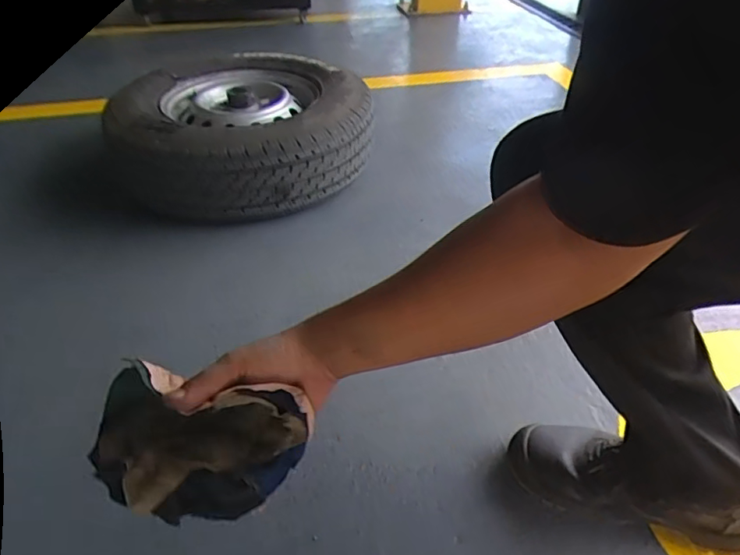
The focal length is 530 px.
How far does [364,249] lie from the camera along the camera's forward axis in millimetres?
1181

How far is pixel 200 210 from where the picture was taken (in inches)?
45.38

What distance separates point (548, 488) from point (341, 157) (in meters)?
0.801

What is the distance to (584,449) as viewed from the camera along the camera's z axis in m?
0.680

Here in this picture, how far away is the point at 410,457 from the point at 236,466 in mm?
374

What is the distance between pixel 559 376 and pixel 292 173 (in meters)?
0.671

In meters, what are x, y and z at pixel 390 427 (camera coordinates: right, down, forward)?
(0.030, 0.225, 0.798)

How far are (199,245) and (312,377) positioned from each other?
78.0 centimetres

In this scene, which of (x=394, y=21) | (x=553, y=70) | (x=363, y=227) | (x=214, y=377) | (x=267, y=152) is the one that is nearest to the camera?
(x=214, y=377)

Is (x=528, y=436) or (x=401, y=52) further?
(x=401, y=52)

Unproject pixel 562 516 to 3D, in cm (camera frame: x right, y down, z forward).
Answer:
(24.2, 30.0, 66.9)

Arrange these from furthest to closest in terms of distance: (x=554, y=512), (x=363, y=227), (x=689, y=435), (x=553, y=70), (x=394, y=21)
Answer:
(x=394, y=21), (x=553, y=70), (x=363, y=227), (x=554, y=512), (x=689, y=435)

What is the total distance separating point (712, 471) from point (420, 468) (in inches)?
13.40

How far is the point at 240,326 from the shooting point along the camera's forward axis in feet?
3.244

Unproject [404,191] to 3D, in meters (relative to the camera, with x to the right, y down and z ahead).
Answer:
(0.086, -0.216, 1.335)

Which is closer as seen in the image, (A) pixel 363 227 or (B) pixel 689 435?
(B) pixel 689 435

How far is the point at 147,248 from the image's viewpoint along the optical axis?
44.41 inches

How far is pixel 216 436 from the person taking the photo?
1.427 feet

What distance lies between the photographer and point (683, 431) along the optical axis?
0.562 meters

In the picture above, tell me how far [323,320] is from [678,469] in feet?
1.410

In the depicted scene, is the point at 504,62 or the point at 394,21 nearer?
the point at 504,62

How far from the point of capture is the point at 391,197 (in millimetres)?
1294

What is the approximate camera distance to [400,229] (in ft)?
4.040
